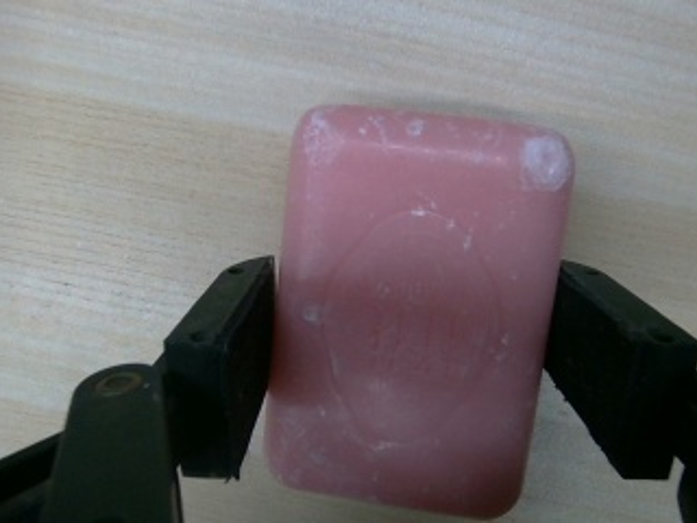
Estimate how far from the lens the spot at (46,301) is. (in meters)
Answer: 0.129 meters.
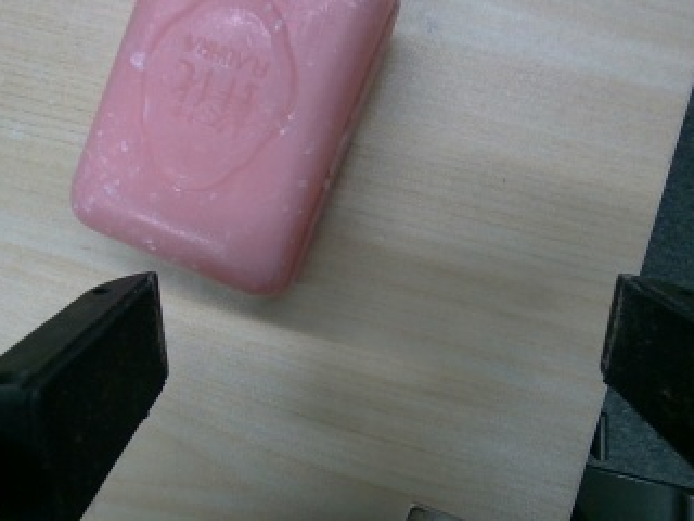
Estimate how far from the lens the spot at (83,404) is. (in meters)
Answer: 0.065 meters.
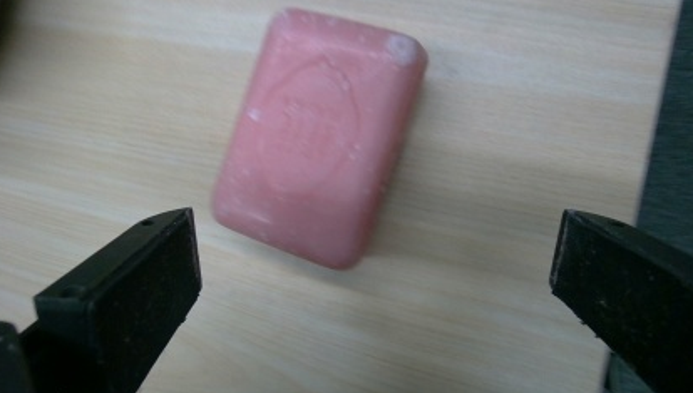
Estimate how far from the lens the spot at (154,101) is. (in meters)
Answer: 0.160 meters.
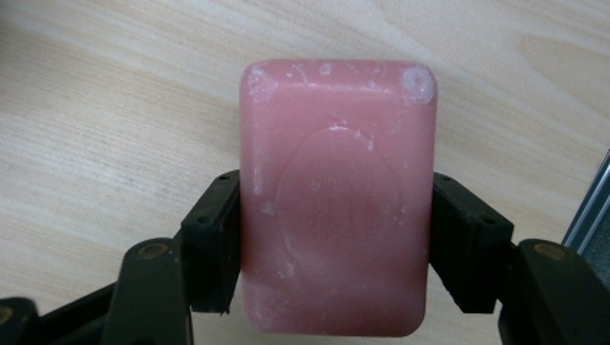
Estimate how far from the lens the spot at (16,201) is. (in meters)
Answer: 0.144 meters.
